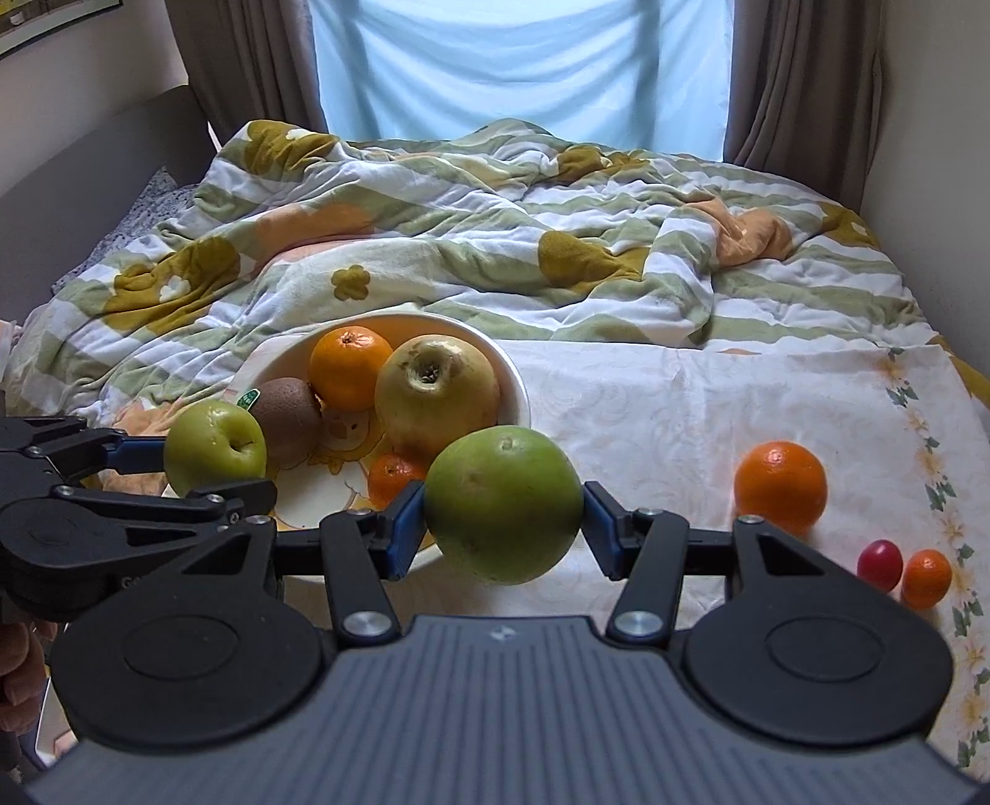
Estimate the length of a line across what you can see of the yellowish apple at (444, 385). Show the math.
Actual span ≈ 6.9 cm
Edges: (381, 426), (487, 359)
Span in the image = √((487 − 381)² + (426 − 359)²) = 125 px
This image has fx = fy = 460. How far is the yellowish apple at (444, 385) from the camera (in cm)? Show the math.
Distance from the camera = focal length × actual span ÷ span in the image = 460 × 6.9 ÷ 125 = 25.4 cm
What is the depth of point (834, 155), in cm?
96.3
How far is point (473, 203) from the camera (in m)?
0.816
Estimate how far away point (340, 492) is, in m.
0.254
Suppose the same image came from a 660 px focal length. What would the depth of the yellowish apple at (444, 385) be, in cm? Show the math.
Distance from the camera = focal length × actual span ÷ span in the image = 660 × 6.9 ÷ 125 = 36.4 cm
